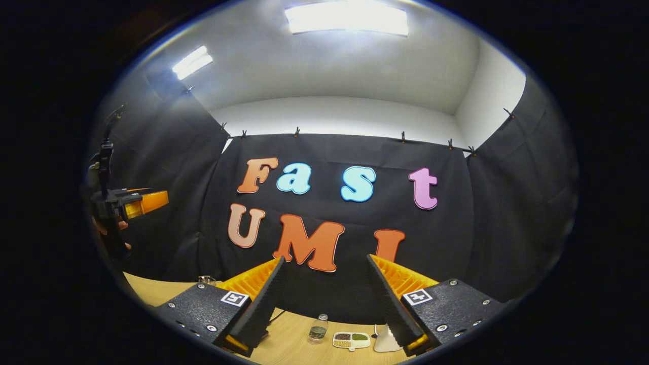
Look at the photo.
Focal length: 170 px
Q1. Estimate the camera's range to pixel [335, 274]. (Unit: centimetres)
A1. Depth: 70.6 cm.

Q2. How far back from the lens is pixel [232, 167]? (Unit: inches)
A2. I'd say 43.5 in.

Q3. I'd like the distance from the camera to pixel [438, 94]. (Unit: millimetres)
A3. The depth is 1568 mm.

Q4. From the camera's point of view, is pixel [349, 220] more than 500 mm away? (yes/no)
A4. Yes.

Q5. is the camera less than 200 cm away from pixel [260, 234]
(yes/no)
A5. Yes.

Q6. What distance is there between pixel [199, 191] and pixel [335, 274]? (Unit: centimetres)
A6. It comes to 103.4 cm.

